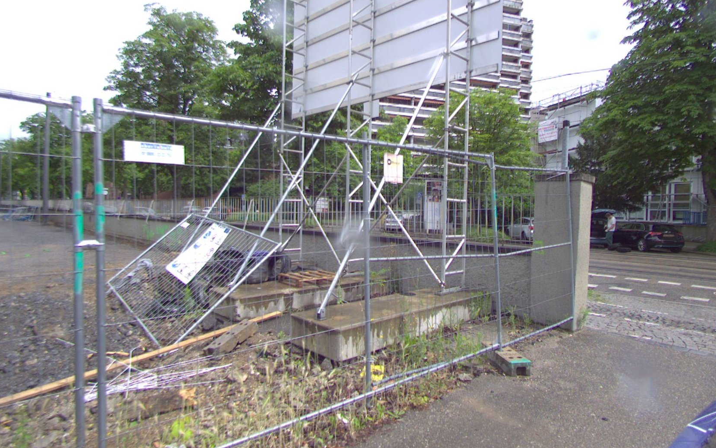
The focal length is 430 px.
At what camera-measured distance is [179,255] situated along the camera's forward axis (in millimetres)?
6924

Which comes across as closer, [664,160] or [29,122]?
[664,160]

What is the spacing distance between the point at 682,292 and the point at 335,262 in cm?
781

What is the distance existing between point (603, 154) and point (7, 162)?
8239 cm

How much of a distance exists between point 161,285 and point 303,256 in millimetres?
3155

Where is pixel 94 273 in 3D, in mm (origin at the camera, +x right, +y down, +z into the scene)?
(-5683, 1023, 9258)

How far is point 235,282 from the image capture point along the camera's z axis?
657 cm

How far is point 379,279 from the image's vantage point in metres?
7.32

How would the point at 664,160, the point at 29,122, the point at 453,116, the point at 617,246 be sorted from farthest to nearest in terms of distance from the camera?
the point at 29,122, the point at 664,160, the point at 617,246, the point at 453,116

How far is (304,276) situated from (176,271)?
6.61 ft

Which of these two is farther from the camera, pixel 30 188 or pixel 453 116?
pixel 30 188

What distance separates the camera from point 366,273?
6.99 m

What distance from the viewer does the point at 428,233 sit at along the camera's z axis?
731 cm

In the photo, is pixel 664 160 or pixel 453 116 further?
pixel 664 160

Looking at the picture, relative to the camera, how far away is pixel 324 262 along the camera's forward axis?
9.17 metres

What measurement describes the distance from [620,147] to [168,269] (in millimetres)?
23825

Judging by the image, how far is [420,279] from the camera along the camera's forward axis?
23.9 ft

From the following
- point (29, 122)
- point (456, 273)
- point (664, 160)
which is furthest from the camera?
point (29, 122)

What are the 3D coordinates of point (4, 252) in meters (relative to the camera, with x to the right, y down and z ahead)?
(-10.99, 0.86, 13.32)

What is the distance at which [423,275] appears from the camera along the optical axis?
7.21 m

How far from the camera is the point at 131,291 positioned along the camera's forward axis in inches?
263

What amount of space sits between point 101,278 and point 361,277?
5490 millimetres

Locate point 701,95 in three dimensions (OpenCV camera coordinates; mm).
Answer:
(14433, -5180, 17894)
